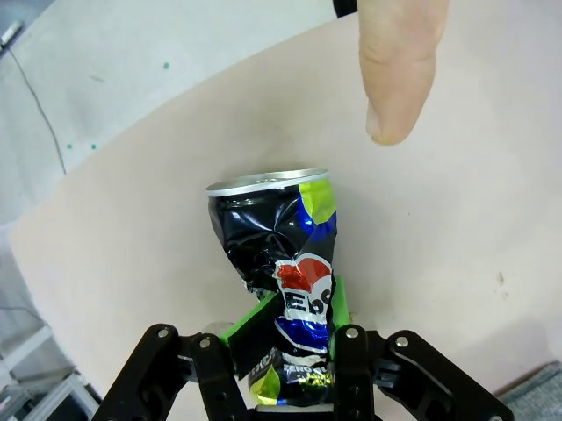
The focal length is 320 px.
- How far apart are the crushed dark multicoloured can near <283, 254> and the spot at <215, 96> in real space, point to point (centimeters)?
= 8.9
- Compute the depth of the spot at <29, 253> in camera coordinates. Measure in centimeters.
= 18.7
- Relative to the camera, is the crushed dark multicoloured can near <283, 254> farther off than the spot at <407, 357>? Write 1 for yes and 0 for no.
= 1
